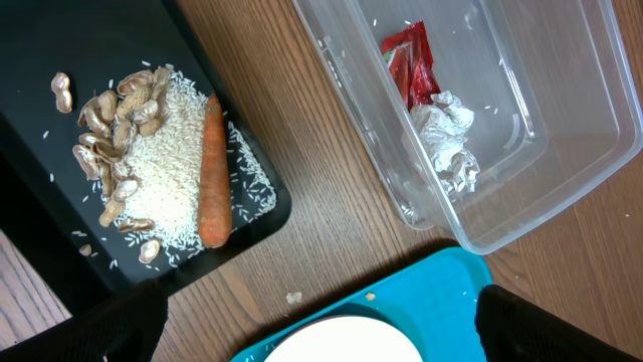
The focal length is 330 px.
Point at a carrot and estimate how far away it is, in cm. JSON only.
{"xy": [215, 214], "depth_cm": 26.3}
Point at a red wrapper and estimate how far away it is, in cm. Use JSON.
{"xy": [407, 54], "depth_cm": 29.0}
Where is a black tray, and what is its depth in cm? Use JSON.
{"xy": [83, 38], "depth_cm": 25.3}
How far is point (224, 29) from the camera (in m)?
0.278
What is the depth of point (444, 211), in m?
0.236
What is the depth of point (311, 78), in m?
0.300
